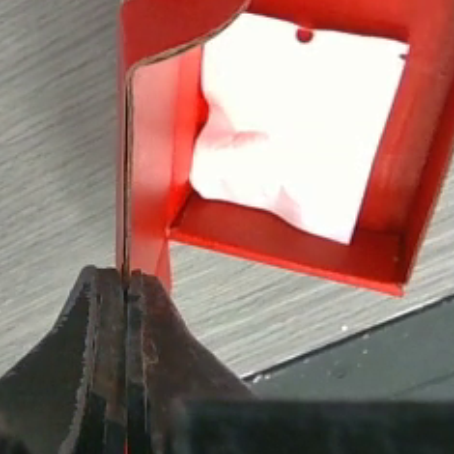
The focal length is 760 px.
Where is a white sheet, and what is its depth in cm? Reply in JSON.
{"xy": [296, 126], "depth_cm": 23.9}
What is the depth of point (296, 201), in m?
0.251
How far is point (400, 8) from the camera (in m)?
0.209
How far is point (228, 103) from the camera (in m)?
0.243
